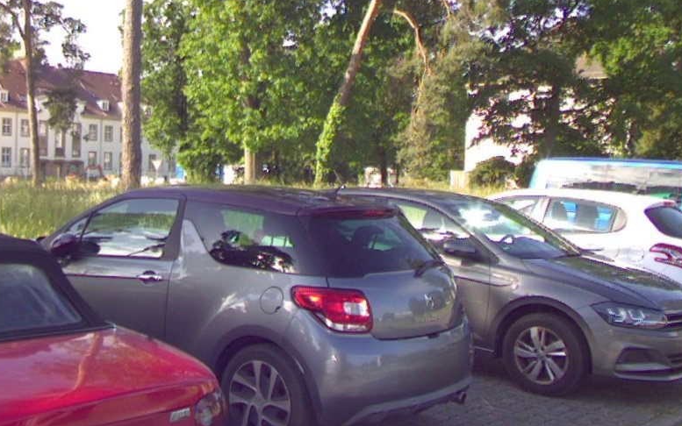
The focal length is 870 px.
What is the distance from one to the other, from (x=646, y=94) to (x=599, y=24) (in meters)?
4.84

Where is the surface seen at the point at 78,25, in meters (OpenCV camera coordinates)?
(-16.21, -11.29, 52.10)

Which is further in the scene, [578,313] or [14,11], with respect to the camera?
[14,11]

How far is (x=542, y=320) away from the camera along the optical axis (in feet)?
23.1

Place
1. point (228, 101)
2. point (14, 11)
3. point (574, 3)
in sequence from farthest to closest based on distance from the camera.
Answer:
point (574, 3), point (14, 11), point (228, 101)

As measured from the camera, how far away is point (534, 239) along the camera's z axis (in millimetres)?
7859

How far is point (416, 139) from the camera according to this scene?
43.3 metres

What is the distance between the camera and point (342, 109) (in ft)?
144

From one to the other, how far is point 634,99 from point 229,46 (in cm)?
2224

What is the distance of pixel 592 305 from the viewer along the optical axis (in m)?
6.87

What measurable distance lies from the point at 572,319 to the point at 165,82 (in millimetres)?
66321

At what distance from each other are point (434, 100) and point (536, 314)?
36.3 meters

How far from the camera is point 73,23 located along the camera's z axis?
52.0 m

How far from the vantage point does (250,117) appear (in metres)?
44.5

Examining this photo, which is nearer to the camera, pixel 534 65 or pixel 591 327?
pixel 591 327

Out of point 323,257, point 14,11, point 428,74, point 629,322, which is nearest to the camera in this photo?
point 323,257

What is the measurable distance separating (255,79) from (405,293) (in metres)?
41.4

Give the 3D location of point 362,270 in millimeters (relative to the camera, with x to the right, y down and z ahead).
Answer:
(101, 303, 4941)

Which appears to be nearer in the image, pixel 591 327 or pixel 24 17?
pixel 591 327

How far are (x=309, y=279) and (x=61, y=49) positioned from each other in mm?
52404

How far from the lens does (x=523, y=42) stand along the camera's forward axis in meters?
51.0

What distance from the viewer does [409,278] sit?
16.7 ft

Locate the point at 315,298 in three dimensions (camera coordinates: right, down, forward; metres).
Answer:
(-0.15, 0.45, 4.84)
